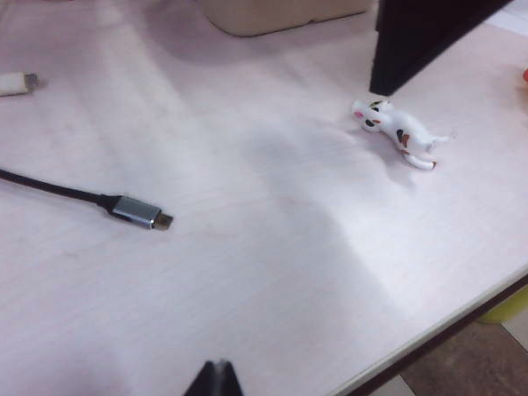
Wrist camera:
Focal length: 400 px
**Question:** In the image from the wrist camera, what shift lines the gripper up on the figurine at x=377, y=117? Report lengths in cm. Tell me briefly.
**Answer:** Approximately 7.6 cm to the right and 1.4 cm up.

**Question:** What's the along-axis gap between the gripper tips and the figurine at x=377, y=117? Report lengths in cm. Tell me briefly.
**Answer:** About 16.9 cm, forward only.

